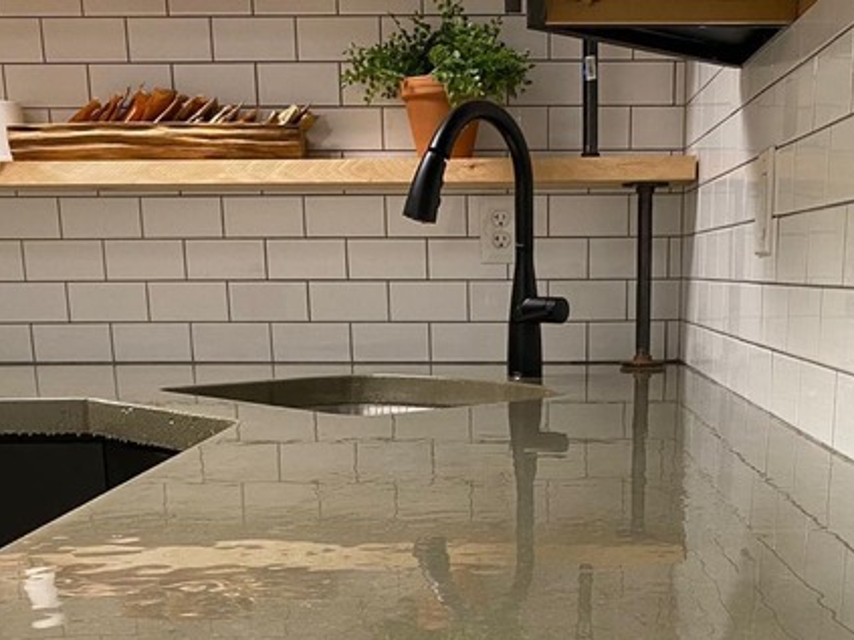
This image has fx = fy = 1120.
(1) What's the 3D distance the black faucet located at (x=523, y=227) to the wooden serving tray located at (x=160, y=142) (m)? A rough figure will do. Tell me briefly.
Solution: Close to 0.6 meters.
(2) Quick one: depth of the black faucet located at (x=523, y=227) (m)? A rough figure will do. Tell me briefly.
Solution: Looks like 1.8 meters.
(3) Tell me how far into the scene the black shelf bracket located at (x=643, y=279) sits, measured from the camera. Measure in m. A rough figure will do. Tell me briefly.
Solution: Approximately 1.9 meters.
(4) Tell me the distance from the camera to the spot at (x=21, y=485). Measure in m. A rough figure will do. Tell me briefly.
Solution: 1.6 meters.
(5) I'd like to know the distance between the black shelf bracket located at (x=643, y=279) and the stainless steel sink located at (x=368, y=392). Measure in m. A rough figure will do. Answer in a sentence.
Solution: It comes to 0.5 meters.
